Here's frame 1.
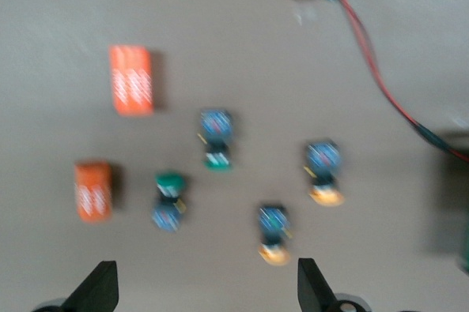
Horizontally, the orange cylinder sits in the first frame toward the left.
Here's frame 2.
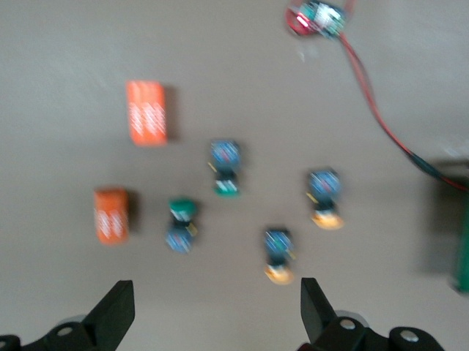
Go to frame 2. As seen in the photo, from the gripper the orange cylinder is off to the left.
